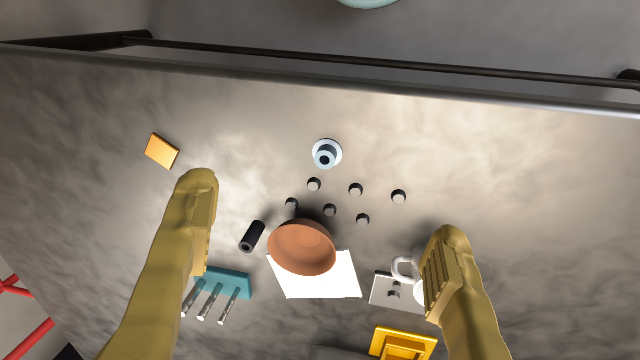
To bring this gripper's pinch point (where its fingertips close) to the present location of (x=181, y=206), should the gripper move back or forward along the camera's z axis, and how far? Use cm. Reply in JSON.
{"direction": "back", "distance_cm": 3.4}

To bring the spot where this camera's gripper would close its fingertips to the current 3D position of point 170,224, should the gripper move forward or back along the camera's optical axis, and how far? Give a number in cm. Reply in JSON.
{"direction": "back", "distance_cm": 4.3}

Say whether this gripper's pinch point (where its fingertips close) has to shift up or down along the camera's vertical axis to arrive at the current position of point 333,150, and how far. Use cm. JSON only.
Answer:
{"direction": "up", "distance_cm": 6.5}

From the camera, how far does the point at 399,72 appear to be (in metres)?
1.075

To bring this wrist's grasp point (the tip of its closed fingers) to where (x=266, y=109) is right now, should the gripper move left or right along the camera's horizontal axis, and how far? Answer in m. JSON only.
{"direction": "left", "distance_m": 0.084}

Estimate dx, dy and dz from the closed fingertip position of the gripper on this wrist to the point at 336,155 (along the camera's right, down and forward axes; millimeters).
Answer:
(23, -58, 291)

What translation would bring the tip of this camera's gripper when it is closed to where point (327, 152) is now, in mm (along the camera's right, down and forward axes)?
(9, -61, 274)

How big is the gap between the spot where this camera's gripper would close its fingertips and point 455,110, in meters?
0.318

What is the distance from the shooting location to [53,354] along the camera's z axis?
204.2cm

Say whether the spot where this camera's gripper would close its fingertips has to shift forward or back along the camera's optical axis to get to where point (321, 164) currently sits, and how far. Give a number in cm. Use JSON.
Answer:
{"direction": "forward", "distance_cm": 28.7}

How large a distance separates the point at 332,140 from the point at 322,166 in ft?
0.139

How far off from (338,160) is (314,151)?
4.0 centimetres

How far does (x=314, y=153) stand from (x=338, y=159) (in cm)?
3.9

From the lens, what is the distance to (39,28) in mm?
1265

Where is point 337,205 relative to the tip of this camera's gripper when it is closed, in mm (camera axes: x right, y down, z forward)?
(29, 25, 356)

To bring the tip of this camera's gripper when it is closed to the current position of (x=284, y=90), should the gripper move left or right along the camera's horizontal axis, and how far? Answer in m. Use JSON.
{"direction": "left", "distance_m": 0.054}

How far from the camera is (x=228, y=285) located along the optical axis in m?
0.647

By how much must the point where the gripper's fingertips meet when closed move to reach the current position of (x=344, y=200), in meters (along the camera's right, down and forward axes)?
(0.040, 0.015, 0.347)

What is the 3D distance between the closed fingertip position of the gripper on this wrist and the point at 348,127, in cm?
29.7

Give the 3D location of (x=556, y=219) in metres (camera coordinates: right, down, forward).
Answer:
(0.363, 0.061, 0.425)
